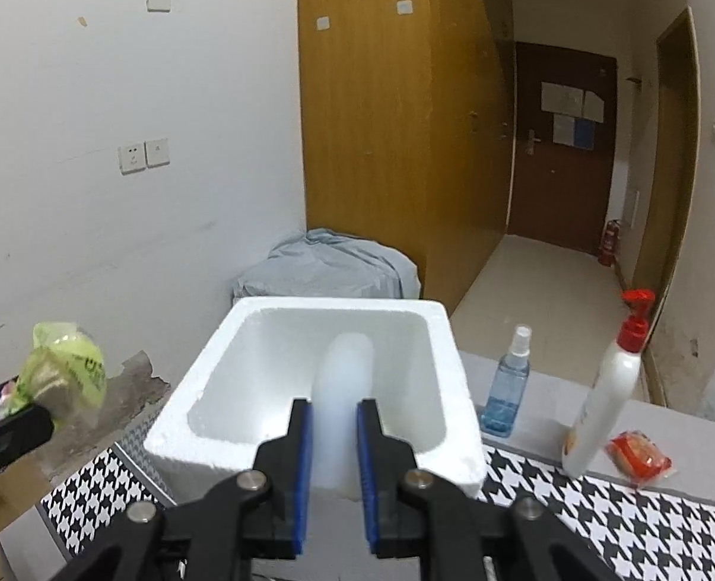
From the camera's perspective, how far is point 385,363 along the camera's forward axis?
0.304 m

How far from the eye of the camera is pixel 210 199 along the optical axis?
1.173 m

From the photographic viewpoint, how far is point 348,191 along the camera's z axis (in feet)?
4.930

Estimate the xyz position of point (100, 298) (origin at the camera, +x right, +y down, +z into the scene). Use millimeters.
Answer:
(-757, 12, 881)

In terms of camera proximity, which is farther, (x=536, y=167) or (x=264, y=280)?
(x=536, y=167)

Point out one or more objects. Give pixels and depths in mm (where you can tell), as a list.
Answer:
- blue spray bottle [508, 387]: 340 mm
- white pump bottle [606, 399]: 258 mm
- foam box [226, 370]: 235 mm
- houndstooth cloth [629, 530]
- red packet [638, 456]

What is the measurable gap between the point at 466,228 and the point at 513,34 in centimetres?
253.9

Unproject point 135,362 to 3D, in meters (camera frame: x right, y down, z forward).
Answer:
(-0.729, 0.228, 1.019)

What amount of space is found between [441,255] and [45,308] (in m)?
1.548

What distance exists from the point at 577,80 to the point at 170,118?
11.632 ft

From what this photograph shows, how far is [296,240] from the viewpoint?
1608 millimetres

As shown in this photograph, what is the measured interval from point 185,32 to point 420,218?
110.3 centimetres

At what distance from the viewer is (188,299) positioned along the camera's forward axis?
1.187 meters

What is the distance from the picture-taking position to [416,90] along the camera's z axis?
3.870 feet

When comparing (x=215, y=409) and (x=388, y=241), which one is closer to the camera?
(x=215, y=409)

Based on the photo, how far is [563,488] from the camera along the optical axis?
285 mm

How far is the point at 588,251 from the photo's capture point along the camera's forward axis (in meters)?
3.227

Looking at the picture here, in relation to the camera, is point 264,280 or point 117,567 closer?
point 117,567
